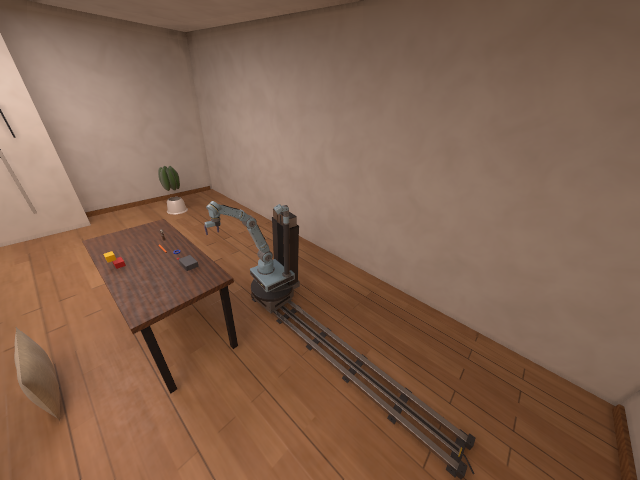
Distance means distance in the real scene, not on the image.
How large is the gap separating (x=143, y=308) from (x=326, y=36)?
2.90m

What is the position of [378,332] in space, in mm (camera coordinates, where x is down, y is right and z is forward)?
(913, 577, 2436)

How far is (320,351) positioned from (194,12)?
13.153 feet

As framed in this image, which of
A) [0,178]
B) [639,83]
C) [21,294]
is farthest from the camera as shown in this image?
[0,178]

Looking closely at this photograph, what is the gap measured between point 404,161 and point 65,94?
459.6cm

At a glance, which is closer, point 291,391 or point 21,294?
point 291,391

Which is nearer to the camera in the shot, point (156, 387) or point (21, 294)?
point (156, 387)

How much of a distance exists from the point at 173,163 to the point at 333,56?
12.084 ft

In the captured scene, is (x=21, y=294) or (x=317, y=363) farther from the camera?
(x=21, y=294)

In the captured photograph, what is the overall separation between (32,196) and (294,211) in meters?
3.46

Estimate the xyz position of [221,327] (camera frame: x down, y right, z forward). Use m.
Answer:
(0.841, -0.947, 2.374)

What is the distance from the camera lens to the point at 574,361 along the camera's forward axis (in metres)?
2.04

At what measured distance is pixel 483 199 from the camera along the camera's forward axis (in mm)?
2075

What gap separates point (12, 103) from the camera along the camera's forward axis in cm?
287.2

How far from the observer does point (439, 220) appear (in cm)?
238.1

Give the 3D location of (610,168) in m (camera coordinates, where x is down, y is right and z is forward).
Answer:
(-0.450, 1.828, 1.554)

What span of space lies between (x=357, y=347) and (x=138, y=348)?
1923 millimetres

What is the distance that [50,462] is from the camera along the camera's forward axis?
1.48m

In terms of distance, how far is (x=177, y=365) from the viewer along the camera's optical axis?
203.1 centimetres

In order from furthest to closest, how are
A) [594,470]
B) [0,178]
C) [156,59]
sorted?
1. [156,59]
2. [0,178]
3. [594,470]

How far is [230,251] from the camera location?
11.369ft

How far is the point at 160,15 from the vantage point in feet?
10.32

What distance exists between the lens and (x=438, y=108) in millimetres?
2062
